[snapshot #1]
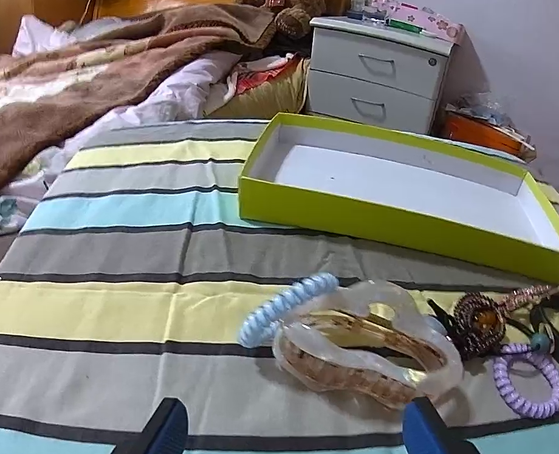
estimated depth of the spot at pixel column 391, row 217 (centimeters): 24.9
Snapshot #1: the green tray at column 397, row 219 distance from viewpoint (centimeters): 25.0
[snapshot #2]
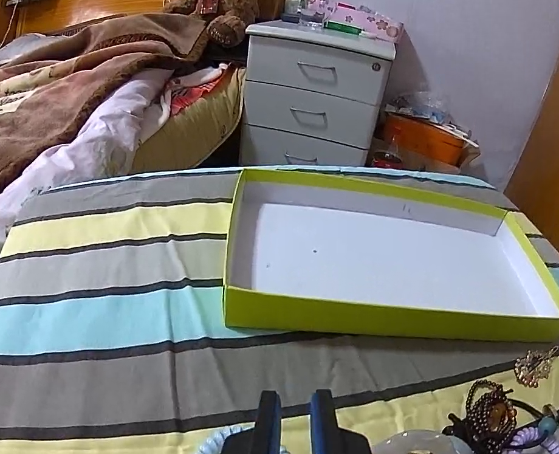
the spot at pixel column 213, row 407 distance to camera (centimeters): 18.2
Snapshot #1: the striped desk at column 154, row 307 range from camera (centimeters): 20.6
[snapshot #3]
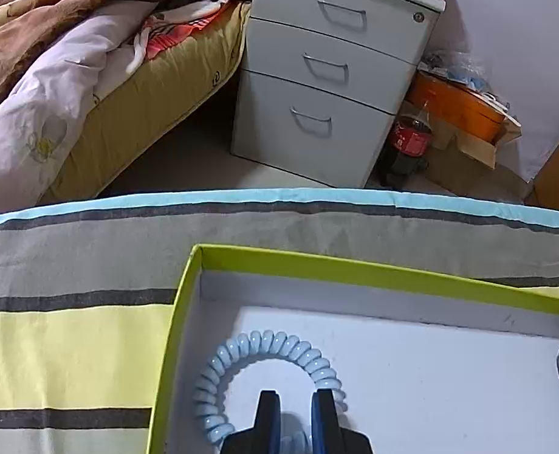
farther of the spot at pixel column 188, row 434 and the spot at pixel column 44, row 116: spot at pixel column 44, row 116
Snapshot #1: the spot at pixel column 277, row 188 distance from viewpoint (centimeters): 25.6
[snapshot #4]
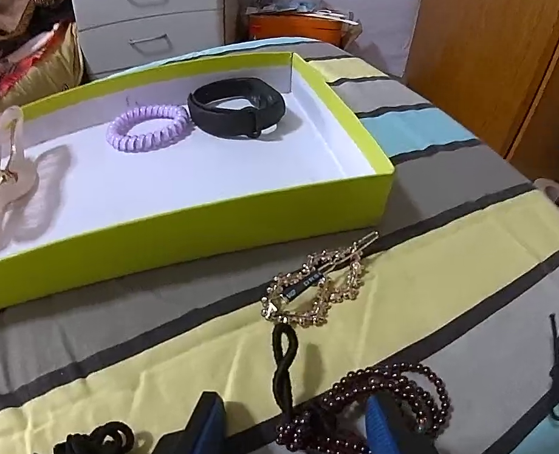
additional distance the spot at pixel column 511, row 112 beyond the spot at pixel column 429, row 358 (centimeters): 49.3
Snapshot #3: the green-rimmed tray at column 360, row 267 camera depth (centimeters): 14.5
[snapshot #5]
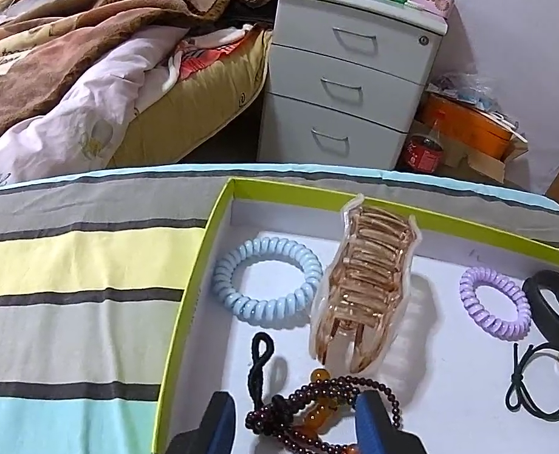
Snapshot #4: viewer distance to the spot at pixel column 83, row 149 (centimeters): 22.0
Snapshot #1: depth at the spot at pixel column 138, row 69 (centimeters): 84.7
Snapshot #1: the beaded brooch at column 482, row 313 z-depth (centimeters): 20.4
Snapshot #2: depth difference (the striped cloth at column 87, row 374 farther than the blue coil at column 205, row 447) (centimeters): 2.5
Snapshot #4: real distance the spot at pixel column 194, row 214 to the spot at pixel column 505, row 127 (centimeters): 73.8
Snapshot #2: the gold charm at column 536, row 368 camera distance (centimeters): 22.4
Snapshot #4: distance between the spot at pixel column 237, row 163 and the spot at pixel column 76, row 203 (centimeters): 9.1
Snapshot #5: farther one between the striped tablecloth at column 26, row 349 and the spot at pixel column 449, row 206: spot at pixel column 449, row 206
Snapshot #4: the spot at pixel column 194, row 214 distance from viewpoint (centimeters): 13.7
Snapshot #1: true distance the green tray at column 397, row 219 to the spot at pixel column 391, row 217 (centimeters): 0.4
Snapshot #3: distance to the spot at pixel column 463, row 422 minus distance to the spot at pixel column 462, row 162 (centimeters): -91.8
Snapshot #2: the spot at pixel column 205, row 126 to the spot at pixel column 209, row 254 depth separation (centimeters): 66.0
